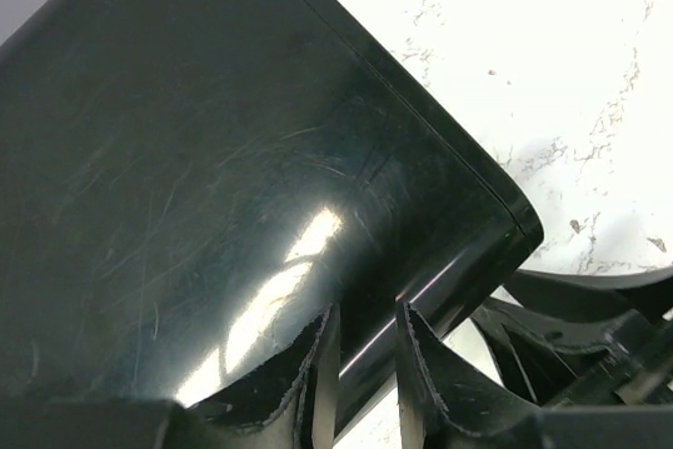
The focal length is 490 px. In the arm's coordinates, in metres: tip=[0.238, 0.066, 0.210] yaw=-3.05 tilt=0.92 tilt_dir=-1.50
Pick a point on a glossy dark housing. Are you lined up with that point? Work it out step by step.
Glossy dark housing: pixel (207, 164)
Where the gripper would land if it went straight down: (364, 310)
Gap right in the image ≈ -0.054 m
Gap up in the image ≈ 0.051 m
Image right, in the arm's axes = (cos(yaw), sin(yaw)) = (cos(-3.05), sin(-3.05)) = (-0.996, -0.091)
Image up, in the arm's axes = (-sin(yaw), cos(yaw)) = (0.091, -0.996)
Move = gap right · image right + gap up · image up = -0.054 · (-0.996, -0.091) + 0.051 · (0.091, -0.996) = (0.058, -0.046) m
Target = tip + move = (0.238, 0.066) + (0.058, -0.046) = (0.296, 0.020) m
Distance to move = √(0.058² + (-0.046)²) = 0.074 m
Lined up (within 0.02 m)? 0.074 ≥ 0.02, so no
